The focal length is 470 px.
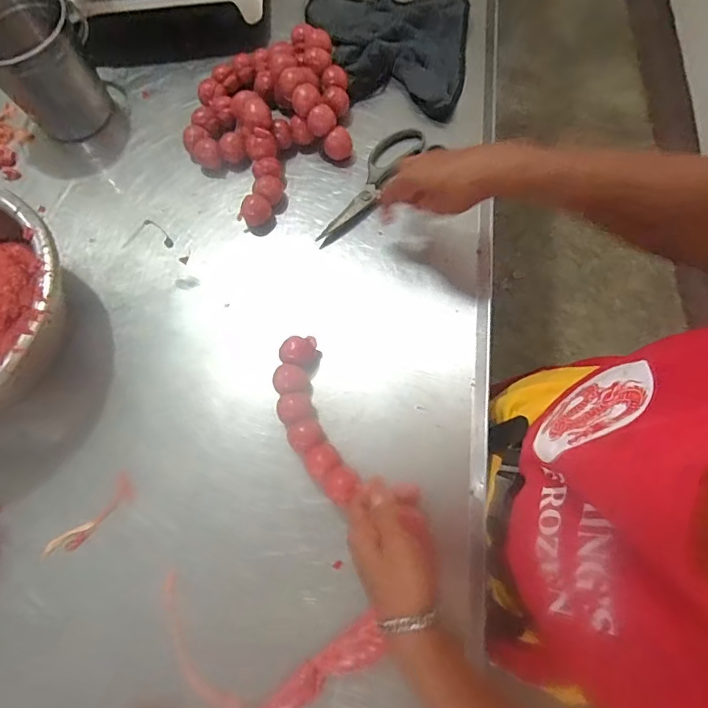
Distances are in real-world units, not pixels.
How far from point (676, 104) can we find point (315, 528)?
198.8cm

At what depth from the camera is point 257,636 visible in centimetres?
45.2

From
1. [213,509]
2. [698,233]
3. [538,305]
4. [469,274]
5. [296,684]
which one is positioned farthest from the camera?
[538,305]

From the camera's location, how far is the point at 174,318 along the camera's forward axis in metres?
0.568

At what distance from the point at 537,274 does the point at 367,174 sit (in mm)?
958

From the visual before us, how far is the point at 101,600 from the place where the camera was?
0.471 metres

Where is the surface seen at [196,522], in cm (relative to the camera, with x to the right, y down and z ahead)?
(-16.4, 17.4, 49.1)

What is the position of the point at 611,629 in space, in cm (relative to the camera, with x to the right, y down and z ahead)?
(13.0, 13.9, 24.0)

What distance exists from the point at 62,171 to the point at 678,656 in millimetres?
815

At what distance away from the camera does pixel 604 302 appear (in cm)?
139.6

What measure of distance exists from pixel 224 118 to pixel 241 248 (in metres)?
0.183

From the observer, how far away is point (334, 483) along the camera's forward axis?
459mm

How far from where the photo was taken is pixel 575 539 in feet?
0.921

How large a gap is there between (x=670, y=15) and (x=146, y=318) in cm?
195.3

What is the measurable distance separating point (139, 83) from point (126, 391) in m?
0.464

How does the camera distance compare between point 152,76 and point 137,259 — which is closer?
point 137,259

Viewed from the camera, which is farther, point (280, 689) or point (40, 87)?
point (40, 87)

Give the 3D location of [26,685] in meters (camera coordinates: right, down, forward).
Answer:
(-0.309, 0.313, 0.448)

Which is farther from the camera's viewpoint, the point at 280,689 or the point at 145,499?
the point at 145,499

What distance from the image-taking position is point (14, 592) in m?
0.479

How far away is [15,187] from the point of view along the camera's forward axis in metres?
0.642

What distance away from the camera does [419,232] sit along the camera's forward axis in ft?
1.919

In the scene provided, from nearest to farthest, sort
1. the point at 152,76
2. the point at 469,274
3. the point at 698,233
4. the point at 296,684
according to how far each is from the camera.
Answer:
1. the point at 698,233
2. the point at 296,684
3. the point at 469,274
4. the point at 152,76
